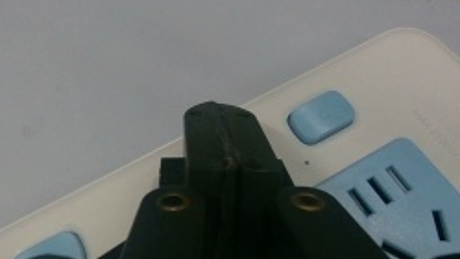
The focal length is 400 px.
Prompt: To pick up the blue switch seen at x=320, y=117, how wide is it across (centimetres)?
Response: 1.2 centimetres wide.

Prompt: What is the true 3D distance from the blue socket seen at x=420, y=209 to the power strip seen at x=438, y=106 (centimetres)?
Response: I get 3.3 centimetres.

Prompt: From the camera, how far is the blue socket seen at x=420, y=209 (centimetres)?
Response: Its depth is about 10.2 centimetres.

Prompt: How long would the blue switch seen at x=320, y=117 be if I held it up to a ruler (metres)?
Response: It comes to about 0.019 metres.

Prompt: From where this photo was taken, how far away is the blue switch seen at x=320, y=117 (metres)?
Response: Close to 0.113 metres.

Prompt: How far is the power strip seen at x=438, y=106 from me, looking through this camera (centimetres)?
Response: Depth: 11.5 centimetres.

